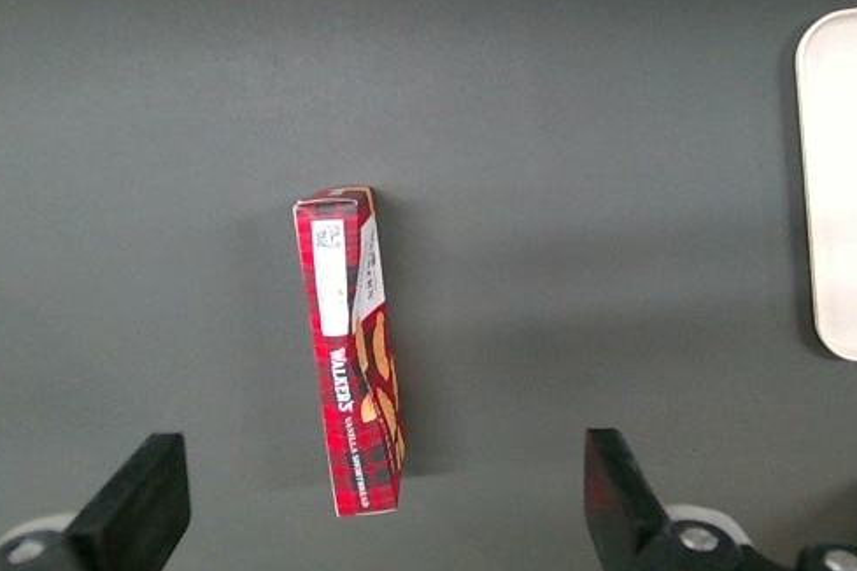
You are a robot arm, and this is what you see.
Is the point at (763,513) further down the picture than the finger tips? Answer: yes
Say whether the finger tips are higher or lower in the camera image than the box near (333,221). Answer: lower
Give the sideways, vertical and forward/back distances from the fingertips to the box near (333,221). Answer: left 4.7 cm / up 0.5 cm / forward 27.0 cm
